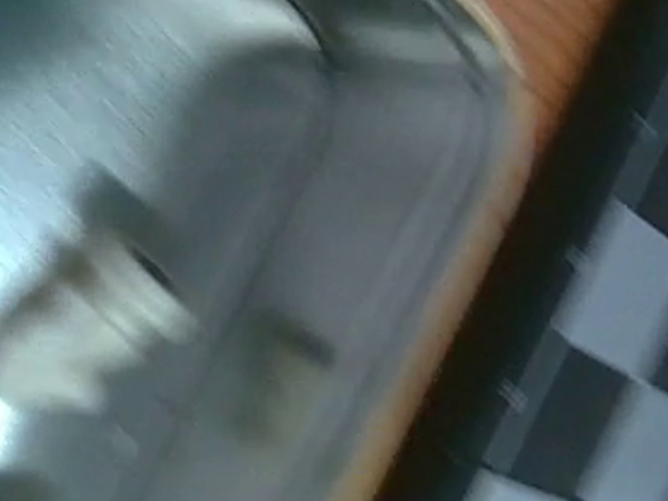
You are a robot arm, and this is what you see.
Determine whether pixel x=428, y=386 or pixel x=444, y=124 is closer to the camera.
Pixel x=444, y=124.

How far does pixel x=8, y=285 lie from the point of view of this shot?
15.1 cm.

From the camera's point of view, is pixel x=666, y=234 or pixel x=464, y=205 farther away?
Pixel x=666, y=234.

i need the depth for pixel x=604, y=372
21.1 cm.

Say the depth of pixel x=290, y=73.
16.8 cm.

Give an estimate of the distance between pixel x=444, y=124 and pixel x=428, y=386.
8.0 cm.

How far is pixel x=666, y=234 to pixel x=464, y=205?
10.1 cm.

